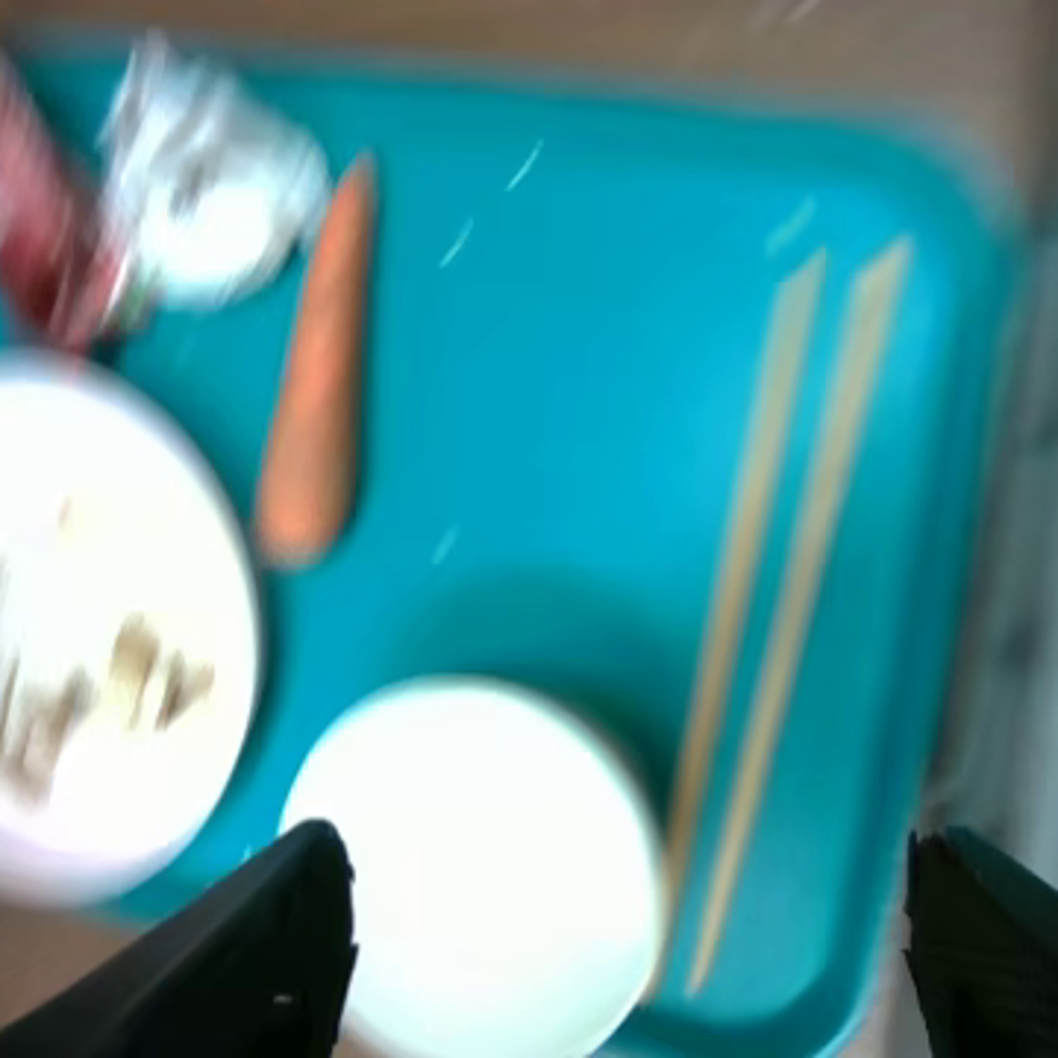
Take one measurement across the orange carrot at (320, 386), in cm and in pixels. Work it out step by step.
True span ≈ 13.2 cm
Opposite edges: (295, 564), (353, 163)
Span in pixels = √((353 − 295)² + (564 − 163)²) = 405 px
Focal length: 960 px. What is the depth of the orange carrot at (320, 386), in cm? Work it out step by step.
Depth = focal length × true span ÷ span in pixels = 960 × 13.2 ÷ 405 = 31.3 cm
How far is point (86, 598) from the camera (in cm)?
34.0
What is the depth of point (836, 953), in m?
0.299
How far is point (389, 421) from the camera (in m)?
0.322
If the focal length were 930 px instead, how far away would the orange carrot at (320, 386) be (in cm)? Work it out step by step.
Depth = focal length × true span ÷ span in pixels = 930 × 13.2 ÷ 405 = 30.3 cm
